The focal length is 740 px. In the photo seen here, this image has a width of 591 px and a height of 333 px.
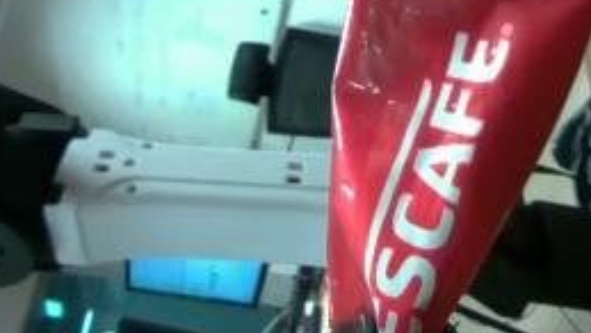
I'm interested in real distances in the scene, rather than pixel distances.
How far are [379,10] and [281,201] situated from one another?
310 millimetres

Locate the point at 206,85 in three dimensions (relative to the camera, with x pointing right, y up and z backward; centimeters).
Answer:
(-39.4, 37.6, -345.9)

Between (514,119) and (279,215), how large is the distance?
0.319 meters

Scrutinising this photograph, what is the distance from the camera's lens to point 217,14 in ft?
10.210

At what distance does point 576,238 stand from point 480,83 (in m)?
0.368

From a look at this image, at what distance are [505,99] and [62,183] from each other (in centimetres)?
35.5

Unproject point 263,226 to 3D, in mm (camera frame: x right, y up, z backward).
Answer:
(-15, -31, -406)

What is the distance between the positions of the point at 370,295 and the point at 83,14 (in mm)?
3319

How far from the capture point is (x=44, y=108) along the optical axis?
1.460 ft

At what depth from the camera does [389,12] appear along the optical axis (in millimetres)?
90

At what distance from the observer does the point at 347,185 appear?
0.097 metres

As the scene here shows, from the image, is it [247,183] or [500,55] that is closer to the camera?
[500,55]

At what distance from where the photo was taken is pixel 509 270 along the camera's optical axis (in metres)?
0.394

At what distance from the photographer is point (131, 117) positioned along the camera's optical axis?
3708 millimetres

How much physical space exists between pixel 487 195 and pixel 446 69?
16 mm

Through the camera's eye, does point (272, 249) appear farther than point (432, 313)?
Yes

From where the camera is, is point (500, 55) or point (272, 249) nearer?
point (500, 55)

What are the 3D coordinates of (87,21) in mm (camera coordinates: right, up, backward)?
(-872, 624, -3253)

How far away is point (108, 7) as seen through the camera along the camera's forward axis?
317.6cm

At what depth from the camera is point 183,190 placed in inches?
15.75

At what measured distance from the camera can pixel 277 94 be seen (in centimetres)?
293.5
